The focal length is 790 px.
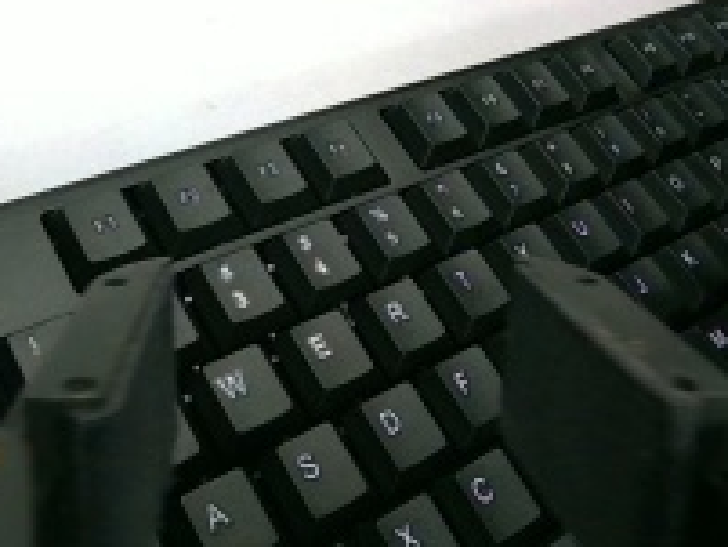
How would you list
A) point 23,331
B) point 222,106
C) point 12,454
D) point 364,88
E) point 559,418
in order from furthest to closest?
1. point 364,88
2. point 222,106
3. point 23,331
4. point 559,418
5. point 12,454

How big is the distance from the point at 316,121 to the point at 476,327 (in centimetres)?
6.0

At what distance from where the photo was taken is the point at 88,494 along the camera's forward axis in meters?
0.070

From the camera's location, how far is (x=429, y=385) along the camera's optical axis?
0.158 meters

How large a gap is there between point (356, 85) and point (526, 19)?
0.077 meters

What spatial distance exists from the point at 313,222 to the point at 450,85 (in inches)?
2.49

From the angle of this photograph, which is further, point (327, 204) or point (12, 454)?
point (327, 204)

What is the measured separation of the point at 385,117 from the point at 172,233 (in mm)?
67

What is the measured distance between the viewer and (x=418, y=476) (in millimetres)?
149

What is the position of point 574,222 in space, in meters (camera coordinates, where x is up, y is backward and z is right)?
(0.012, -0.192, 0.049)

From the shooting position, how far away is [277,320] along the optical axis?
0.153 meters

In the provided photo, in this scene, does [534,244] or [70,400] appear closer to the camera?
[70,400]

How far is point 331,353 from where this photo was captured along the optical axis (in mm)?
152

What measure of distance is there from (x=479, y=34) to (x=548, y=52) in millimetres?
35

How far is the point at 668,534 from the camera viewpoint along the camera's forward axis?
0.073 m

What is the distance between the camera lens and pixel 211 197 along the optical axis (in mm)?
159

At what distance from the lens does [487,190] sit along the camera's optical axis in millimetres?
191

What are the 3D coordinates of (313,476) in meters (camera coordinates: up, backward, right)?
(-0.036, -0.138, -0.009)

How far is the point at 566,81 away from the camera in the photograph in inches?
8.72

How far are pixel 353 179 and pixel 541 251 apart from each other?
0.046m

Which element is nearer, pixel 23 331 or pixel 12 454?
pixel 12 454

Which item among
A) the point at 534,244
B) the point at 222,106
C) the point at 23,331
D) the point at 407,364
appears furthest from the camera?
the point at 222,106

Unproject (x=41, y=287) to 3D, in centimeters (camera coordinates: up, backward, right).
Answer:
(-0.3, -14.0, -6.0)
